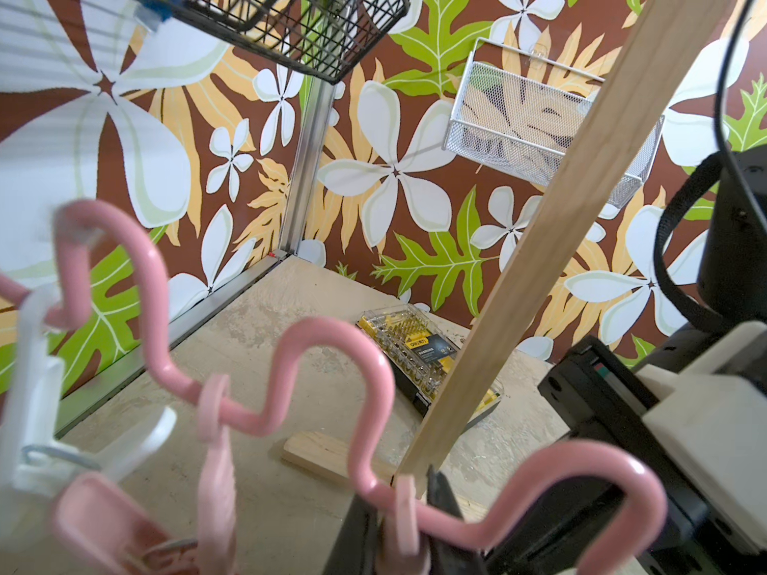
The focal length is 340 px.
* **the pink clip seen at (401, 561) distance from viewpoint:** 6.5 centimetres.
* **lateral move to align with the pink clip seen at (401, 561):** Left by 0.1 centimetres.
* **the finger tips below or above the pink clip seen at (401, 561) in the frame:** Above.
